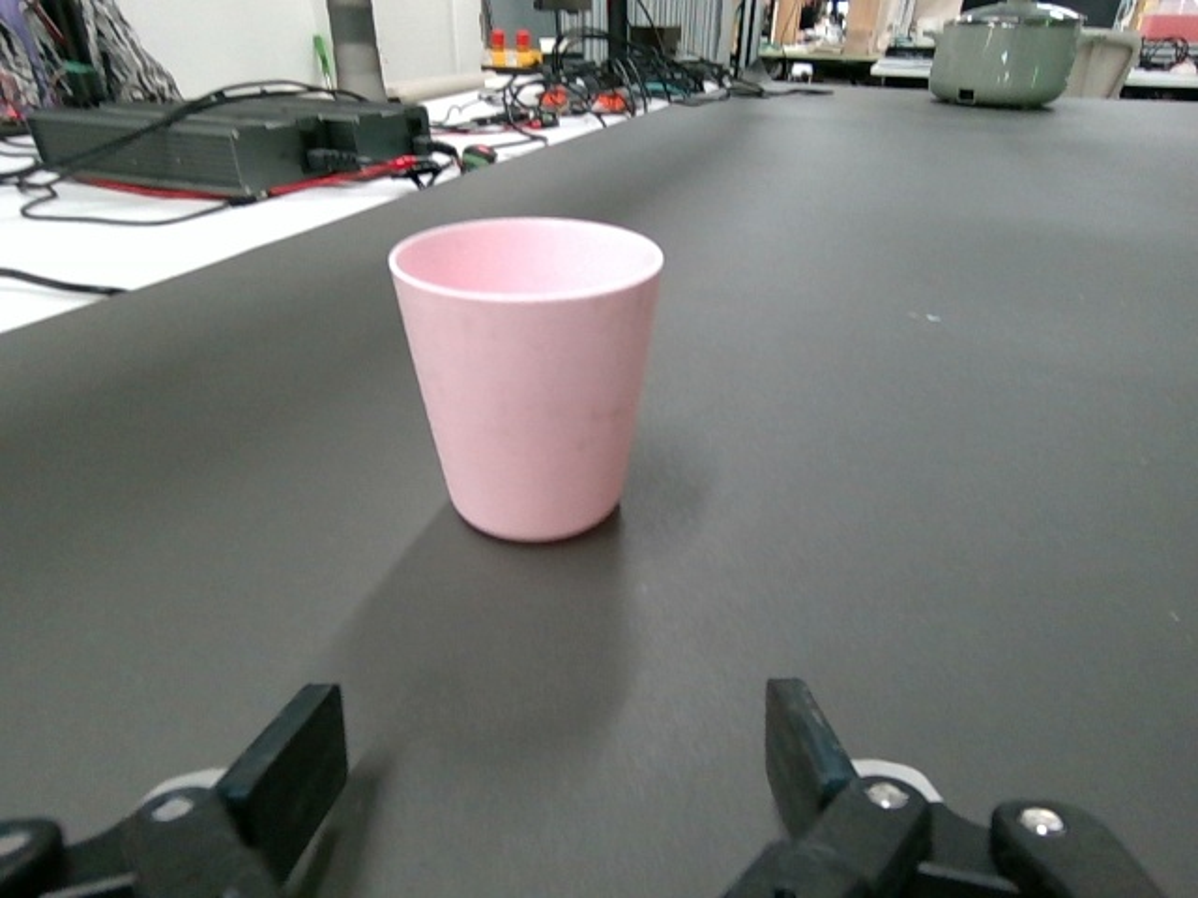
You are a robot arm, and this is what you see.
Query: Is the pink cup at x=526, y=313 more than 2 inches in width?
A: Yes
B: No
Result: A
Query: Determine the length of the pink cup at x=526, y=313.
A: 2.2 inches
B: 4.1 inches
Result: B
Query: Estimate how far the pink cup at x=526, y=313 lies from the pot at x=1004, y=55 in the physical scene.
A: 108.2 inches
B: 59.0 inches
Result: B
Query: What's nearer the camera in this picture, the pot at x=1004, y=55 or the pink cup at x=526, y=313?
A: the pink cup
B: the pot
Result: A
